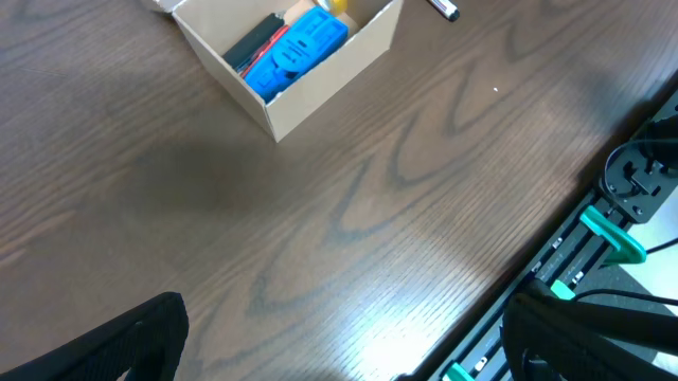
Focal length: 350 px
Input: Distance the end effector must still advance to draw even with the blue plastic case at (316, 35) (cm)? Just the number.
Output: 38.4
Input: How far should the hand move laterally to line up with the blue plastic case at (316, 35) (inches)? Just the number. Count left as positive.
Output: +1.2
